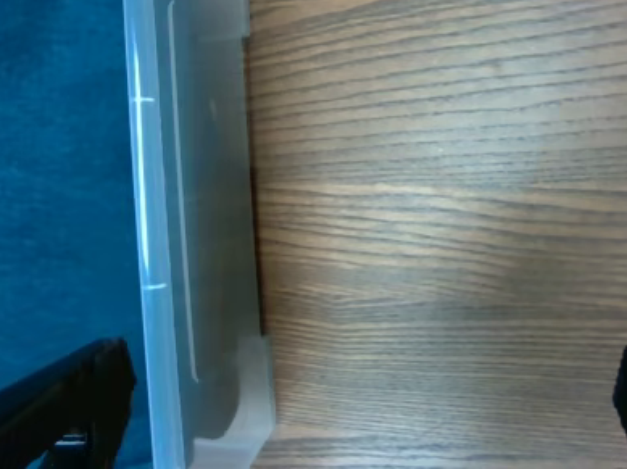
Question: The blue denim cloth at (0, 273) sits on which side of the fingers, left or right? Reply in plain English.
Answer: My answer: left.

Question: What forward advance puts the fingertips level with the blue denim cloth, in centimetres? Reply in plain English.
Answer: The blue denim cloth: 13.6 cm.

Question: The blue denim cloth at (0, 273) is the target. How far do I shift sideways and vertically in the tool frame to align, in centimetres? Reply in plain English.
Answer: It's 18.2 cm left and 7.6 cm down in the gripper's frame.

